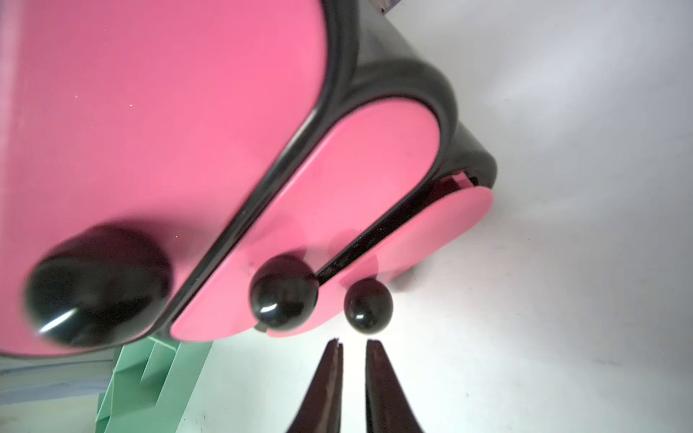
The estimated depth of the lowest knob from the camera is thirteen centimetres.
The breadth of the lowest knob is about three centimetres.
